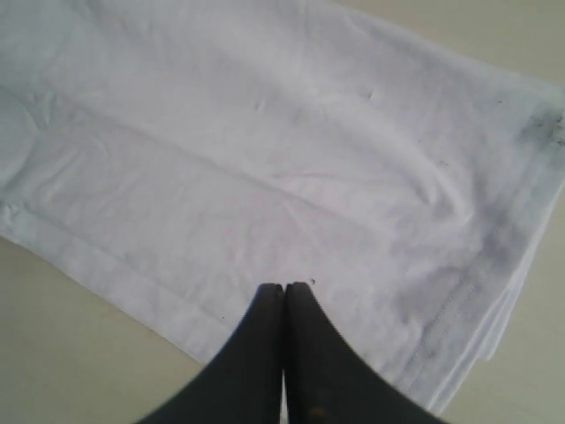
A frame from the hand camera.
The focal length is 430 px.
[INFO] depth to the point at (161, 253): 11.3 in
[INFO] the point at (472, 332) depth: 10.2 in
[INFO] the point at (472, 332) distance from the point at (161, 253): 7.8 in
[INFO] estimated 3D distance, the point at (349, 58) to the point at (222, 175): 4.4 in
